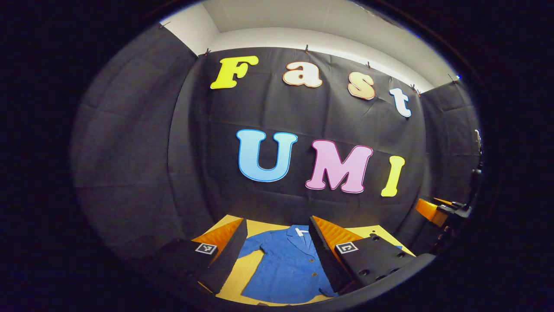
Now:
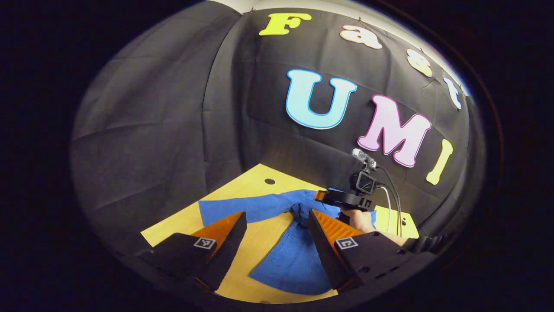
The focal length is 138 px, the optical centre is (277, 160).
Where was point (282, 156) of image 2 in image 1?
[245, 207]
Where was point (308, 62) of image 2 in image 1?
[253, 119]
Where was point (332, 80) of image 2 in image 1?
[275, 135]
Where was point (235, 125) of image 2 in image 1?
[199, 183]
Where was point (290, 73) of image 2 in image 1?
[238, 133]
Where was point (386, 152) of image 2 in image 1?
[333, 188]
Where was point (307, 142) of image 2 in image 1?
[263, 193]
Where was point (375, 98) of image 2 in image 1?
[315, 143]
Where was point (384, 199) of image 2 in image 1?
[346, 223]
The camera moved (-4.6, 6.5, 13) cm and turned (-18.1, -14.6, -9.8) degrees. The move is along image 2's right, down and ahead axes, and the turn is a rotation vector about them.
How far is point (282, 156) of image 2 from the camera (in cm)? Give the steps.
Same point in image 1: (245, 207)
Lens distortion: too large to triangulate
Depth by eye ≈ 75.5 cm
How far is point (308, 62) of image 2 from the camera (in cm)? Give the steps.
Same point in image 1: (253, 119)
Lens distortion: too large to triangulate
Depth by eye ≈ 49.3 cm
